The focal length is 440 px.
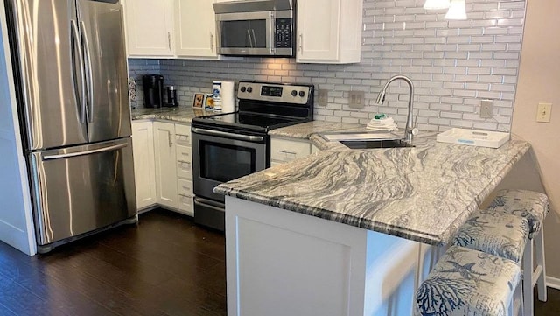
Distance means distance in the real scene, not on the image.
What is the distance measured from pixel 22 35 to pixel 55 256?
4.99ft

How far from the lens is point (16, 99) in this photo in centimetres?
289

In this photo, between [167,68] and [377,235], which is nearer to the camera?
[377,235]

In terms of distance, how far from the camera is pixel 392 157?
7.51 feet

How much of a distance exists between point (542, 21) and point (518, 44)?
17 centimetres

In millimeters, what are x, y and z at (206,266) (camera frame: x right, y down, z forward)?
(-502, 736, 3008)

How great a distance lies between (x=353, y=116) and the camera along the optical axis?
3.38 meters

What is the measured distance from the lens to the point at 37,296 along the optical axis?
2.63 metres

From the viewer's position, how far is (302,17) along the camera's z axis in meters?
3.14

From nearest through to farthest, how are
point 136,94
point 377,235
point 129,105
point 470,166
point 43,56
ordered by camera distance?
point 377,235 < point 470,166 < point 43,56 < point 129,105 < point 136,94

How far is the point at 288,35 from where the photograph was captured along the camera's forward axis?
324cm

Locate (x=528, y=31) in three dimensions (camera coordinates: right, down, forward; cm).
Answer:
(147, -74, 262)

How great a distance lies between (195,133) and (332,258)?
7.53ft

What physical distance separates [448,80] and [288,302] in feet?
6.48

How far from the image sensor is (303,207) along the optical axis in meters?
1.50

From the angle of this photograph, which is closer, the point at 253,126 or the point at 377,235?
the point at 377,235

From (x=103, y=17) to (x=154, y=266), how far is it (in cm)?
183

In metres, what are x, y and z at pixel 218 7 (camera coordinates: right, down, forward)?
(-0.49, -1.20, 3.52)

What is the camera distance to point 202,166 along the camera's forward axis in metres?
3.60

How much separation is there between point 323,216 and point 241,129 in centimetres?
190

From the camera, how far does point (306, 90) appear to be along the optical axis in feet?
11.5

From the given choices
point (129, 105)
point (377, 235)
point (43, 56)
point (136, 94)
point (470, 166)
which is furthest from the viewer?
point (136, 94)

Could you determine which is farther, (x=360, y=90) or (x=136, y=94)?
(x=136, y=94)
